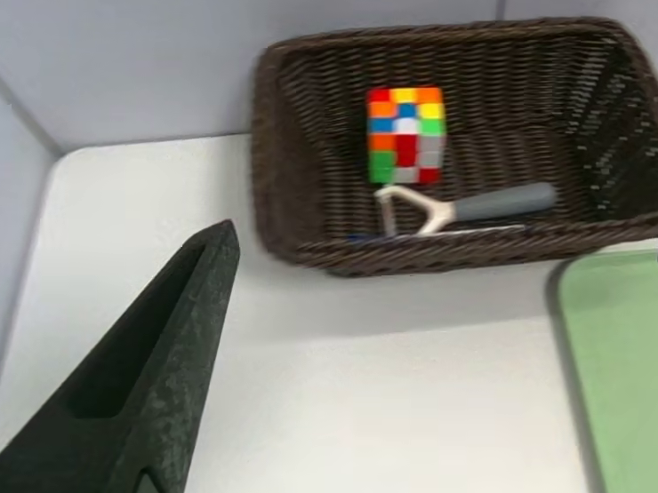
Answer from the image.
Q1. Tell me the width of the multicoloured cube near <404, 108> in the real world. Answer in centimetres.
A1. approx. 5.8 cm

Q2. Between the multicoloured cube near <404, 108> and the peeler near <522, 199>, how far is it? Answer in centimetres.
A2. approx. 11.8 cm

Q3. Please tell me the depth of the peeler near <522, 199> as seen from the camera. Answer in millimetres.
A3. approx. 454 mm

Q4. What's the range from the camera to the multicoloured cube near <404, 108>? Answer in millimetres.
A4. approx. 457 mm

